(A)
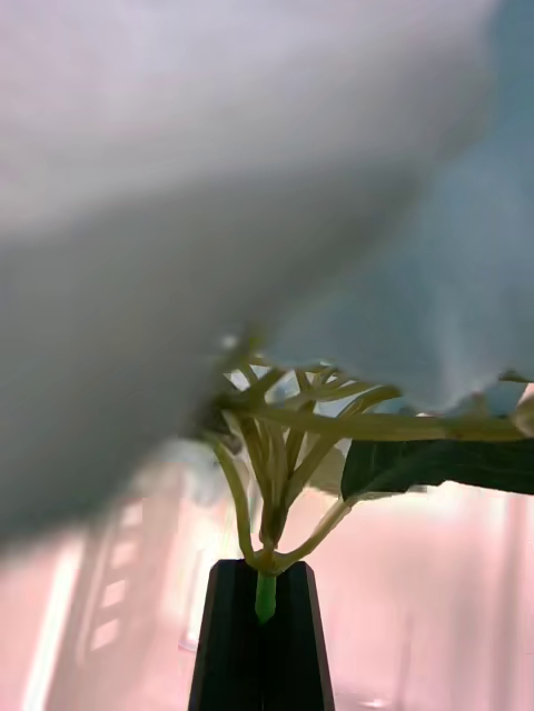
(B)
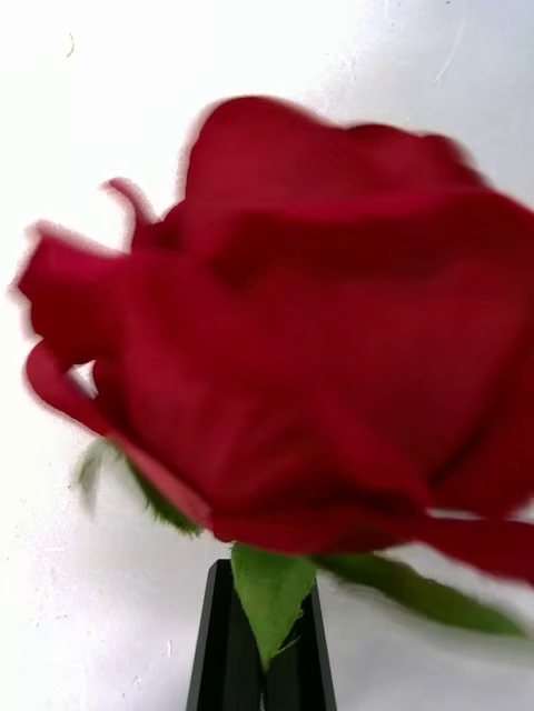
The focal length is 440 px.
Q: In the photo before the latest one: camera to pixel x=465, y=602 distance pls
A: 288mm.
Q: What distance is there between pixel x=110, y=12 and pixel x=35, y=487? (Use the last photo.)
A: 126mm.
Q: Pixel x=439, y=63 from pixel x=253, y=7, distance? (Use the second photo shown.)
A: 52mm.
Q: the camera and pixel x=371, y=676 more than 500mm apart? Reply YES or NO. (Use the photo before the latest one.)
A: NO.
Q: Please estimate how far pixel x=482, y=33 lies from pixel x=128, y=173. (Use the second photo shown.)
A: 103mm.
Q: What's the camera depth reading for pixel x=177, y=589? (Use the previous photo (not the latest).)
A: 336mm.
